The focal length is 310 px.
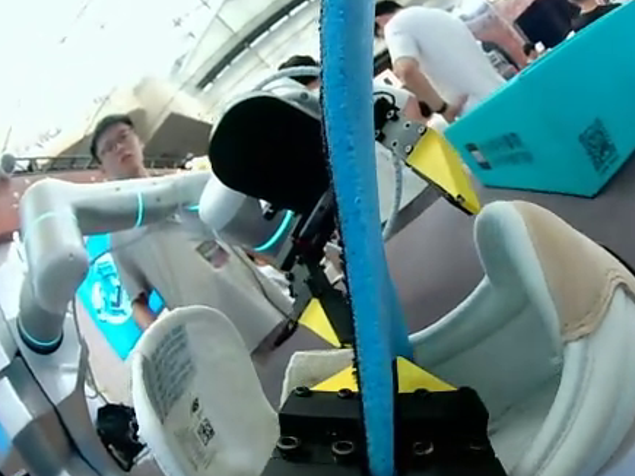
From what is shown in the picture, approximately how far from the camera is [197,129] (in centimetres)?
552.4

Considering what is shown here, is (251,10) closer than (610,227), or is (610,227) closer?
(610,227)

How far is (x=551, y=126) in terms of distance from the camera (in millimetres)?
213

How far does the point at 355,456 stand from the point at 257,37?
671.6 cm

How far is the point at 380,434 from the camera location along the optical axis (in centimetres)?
6.0

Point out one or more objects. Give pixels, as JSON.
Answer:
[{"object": "shoe", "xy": [561, 327]}]

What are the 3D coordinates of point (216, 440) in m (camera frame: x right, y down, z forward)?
(-0.045, 0.079, 0.100)

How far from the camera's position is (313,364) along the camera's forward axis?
114mm

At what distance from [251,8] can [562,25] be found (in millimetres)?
5726

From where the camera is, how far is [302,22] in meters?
5.37

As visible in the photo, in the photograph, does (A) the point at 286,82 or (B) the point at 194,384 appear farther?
(A) the point at 286,82

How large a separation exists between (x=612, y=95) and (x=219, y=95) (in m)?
6.77

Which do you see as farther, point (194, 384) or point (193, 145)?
point (193, 145)

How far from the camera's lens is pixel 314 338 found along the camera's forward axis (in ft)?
1.94

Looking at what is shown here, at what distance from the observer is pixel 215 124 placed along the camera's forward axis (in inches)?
7.26

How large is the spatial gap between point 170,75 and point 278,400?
6244mm

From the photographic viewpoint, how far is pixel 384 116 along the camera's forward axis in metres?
0.17

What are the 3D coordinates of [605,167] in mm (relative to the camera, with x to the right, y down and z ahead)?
(276, -76, 197)
